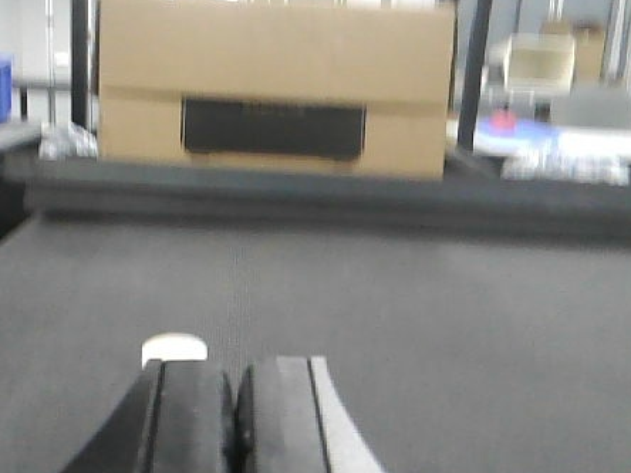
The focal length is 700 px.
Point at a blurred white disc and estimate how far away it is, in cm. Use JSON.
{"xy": [172, 347], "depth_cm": 57.8}
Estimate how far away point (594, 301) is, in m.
0.715
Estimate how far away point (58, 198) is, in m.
0.963
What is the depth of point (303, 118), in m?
0.958
